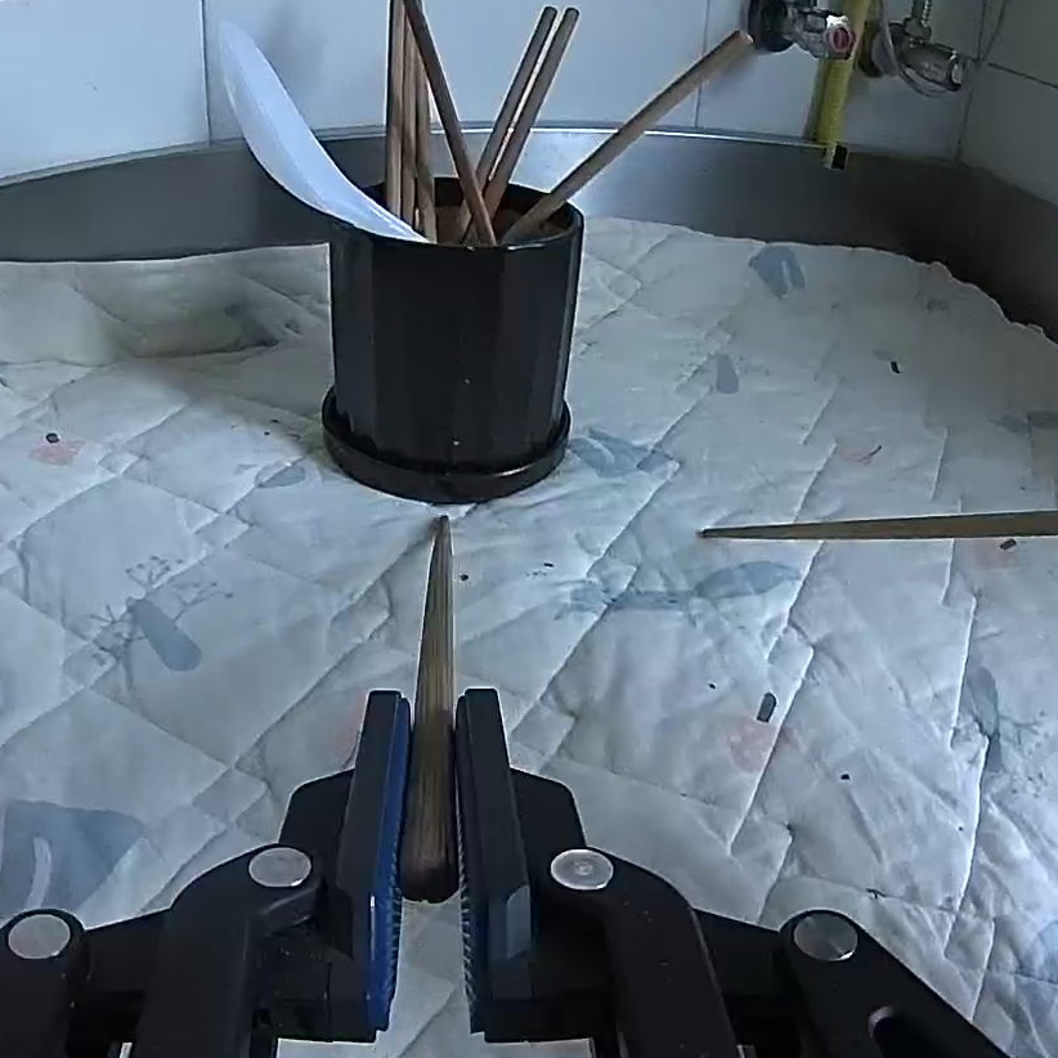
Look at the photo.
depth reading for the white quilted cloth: 26.6 cm
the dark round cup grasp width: 9.6 cm
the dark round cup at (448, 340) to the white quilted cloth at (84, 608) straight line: 16.6 cm
